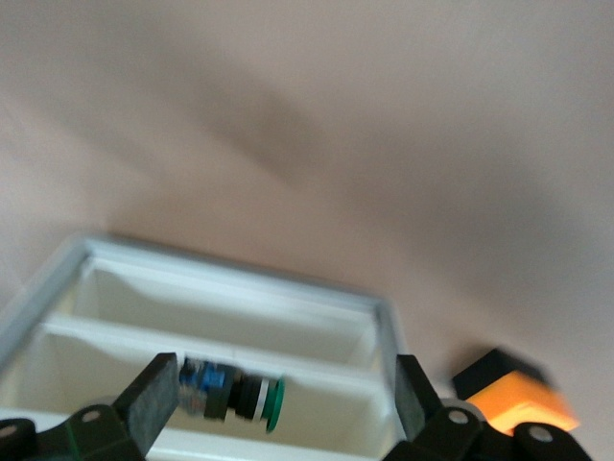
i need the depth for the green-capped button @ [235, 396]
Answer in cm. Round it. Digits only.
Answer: 26
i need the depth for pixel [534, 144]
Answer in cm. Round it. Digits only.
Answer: 26
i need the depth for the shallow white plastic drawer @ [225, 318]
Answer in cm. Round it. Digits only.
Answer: 34
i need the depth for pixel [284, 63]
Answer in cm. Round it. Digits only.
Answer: 23
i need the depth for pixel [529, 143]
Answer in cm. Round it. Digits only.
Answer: 26
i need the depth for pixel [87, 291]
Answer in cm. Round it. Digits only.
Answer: 30
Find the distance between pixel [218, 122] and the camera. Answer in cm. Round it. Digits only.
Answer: 26
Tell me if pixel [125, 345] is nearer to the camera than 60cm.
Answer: yep
